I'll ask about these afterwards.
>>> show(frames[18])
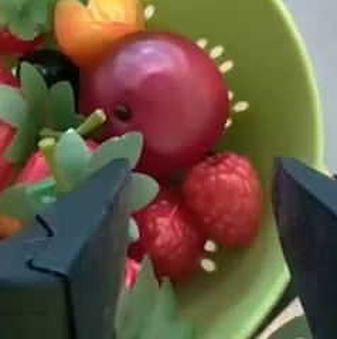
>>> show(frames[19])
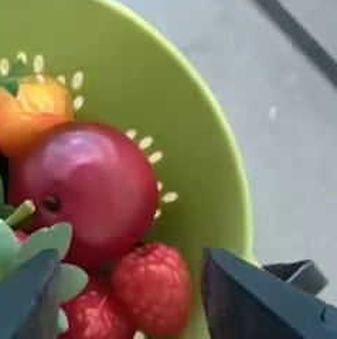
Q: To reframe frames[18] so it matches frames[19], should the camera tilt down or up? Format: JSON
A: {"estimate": "up"}
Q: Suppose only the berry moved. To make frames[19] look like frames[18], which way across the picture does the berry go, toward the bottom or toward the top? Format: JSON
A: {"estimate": "toward the top"}
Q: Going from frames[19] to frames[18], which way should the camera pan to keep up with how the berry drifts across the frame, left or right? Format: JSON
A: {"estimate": "right"}
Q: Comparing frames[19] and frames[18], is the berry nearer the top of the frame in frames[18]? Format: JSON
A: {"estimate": "yes"}
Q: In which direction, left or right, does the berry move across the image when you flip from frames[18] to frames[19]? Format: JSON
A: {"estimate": "left"}
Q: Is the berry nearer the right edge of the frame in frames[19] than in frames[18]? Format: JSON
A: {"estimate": "no"}
